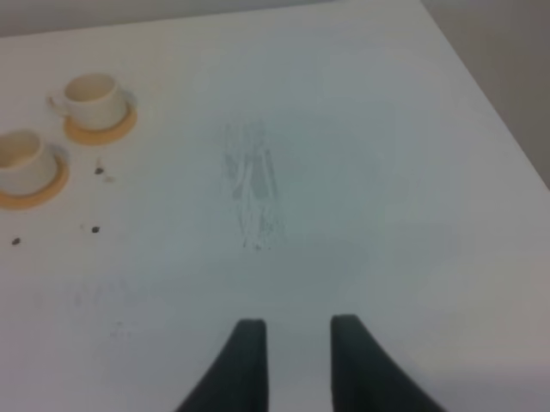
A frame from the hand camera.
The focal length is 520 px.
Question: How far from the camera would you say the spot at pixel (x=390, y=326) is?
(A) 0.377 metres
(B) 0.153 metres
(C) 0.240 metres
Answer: A

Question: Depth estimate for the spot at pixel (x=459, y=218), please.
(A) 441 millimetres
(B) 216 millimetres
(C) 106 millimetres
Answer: A

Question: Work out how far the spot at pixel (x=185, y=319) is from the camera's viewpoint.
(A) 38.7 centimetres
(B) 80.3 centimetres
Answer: A

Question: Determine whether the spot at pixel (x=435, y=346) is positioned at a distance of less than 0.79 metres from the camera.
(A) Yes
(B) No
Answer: A

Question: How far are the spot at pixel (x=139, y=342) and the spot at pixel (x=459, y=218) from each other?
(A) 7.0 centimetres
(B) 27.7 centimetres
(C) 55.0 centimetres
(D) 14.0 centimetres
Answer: B

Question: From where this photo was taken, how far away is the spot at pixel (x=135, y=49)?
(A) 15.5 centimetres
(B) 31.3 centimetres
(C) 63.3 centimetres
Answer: C

